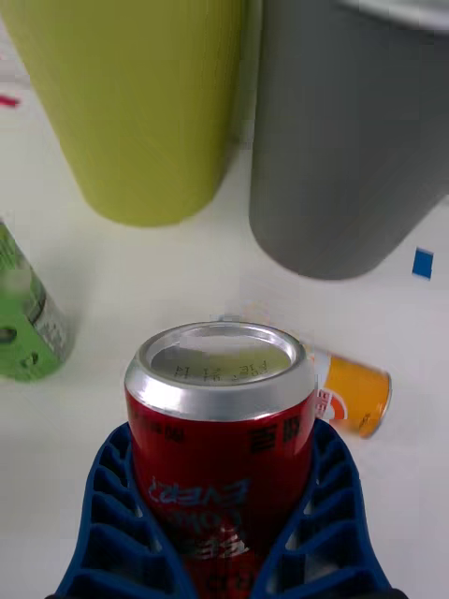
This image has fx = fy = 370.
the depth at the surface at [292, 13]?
~19.4 centimetres
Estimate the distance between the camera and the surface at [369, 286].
~36.6 centimetres
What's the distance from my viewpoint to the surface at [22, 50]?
~24.3 centimetres
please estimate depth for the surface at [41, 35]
~22.1 centimetres
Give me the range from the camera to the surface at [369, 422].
~25.0 centimetres
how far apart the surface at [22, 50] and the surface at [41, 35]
~3.3 centimetres
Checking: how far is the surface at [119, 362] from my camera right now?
~30.7 centimetres
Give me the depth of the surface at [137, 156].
~30.2 centimetres
